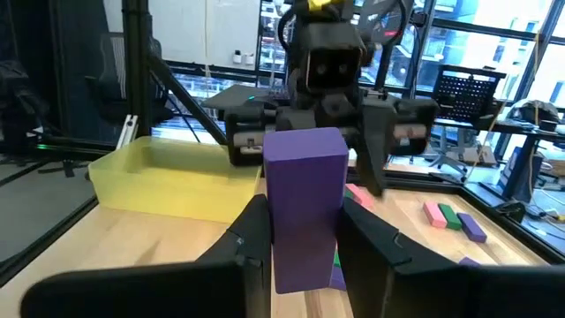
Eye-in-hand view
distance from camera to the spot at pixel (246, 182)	2 feet
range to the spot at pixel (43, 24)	7 feet
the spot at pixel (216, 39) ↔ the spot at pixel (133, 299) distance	11 feet
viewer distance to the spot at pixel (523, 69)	12 feet
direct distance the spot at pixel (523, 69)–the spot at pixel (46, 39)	16 feet
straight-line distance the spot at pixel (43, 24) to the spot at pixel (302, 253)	9 feet
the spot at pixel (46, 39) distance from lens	7 feet
